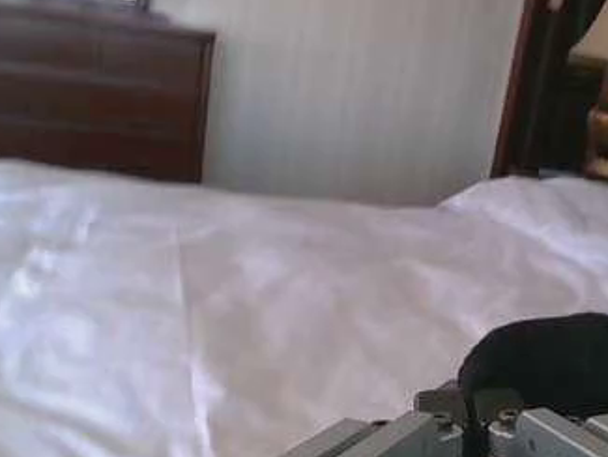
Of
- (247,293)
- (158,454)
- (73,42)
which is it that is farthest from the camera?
(73,42)

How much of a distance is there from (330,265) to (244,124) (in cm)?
244.1

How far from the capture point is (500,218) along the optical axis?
166.8 centimetres

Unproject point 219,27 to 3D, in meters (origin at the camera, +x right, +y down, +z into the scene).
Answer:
(-0.365, -0.894, 3.378)

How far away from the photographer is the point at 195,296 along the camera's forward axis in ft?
3.249

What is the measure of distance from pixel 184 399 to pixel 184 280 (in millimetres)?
315

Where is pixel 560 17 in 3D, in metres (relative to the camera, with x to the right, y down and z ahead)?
(1.259, -1.043, 3.499)

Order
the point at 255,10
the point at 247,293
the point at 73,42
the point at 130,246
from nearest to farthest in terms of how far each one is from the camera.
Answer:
the point at 247,293 → the point at 130,246 → the point at 73,42 → the point at 255,10

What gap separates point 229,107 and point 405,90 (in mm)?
863

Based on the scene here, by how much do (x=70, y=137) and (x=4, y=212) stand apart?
5.589ft

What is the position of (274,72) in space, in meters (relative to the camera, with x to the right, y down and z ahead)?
(-0.131, -0.724, 3.489)

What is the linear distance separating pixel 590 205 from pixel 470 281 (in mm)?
677

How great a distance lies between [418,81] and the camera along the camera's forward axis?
11.967 ft

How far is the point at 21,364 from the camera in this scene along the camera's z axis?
81.6 cm

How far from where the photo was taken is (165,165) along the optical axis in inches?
118.33

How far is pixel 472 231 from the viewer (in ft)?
5.095

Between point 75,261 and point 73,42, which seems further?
point 73,42

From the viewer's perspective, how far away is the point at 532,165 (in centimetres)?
375.3

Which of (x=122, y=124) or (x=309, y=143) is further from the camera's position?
(x=309, y=143)

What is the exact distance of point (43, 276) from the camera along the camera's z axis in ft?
3.403

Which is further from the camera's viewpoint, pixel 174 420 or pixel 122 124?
pixel 122 124

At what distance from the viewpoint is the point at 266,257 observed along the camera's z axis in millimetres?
1170

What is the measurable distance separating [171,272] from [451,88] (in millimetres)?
2907
